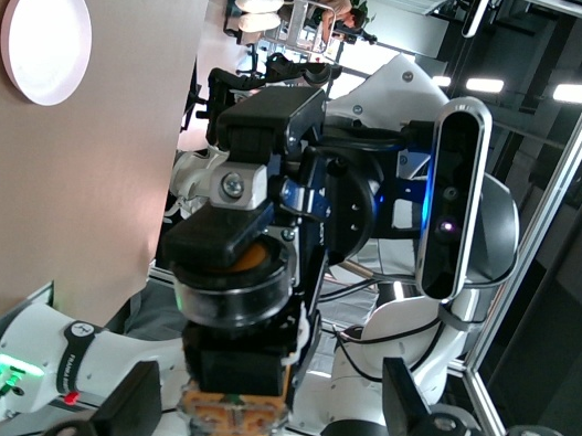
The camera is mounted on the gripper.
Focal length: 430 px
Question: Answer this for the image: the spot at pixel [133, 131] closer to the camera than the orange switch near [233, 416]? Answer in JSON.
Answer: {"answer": false}

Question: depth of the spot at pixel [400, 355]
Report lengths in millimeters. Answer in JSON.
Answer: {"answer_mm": 571}

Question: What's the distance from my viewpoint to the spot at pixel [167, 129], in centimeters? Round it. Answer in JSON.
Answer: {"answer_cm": 122}

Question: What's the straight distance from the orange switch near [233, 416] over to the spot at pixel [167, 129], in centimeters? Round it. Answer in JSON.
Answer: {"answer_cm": 114}

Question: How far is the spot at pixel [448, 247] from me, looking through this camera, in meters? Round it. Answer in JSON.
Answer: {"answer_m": 0.22}

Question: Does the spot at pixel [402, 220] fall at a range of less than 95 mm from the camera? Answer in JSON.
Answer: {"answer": false}

